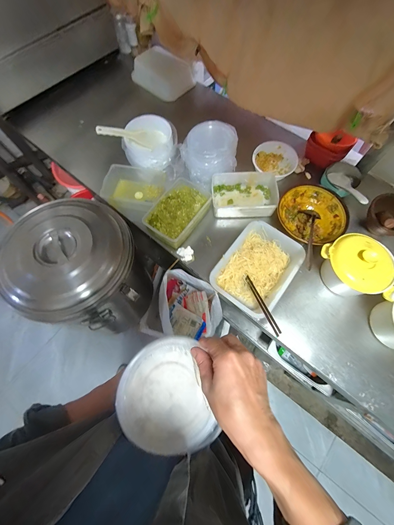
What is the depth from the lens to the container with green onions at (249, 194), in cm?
82.8
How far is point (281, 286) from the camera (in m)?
0.696
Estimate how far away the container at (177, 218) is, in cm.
79.7
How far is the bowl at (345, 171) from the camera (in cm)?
84.6
